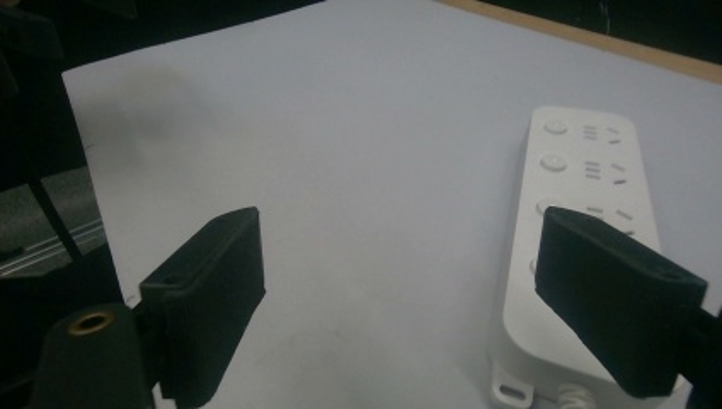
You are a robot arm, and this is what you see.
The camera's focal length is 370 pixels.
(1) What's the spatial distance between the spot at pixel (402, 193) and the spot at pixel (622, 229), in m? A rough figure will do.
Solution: 0.13 m
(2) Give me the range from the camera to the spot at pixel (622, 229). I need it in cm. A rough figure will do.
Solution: 18 cm
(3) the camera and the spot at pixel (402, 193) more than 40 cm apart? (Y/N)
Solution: N
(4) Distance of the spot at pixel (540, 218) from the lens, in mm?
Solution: 192 mm
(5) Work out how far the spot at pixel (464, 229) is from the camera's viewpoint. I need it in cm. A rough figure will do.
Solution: 23 cm
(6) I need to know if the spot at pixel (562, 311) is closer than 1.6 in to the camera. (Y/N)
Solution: N
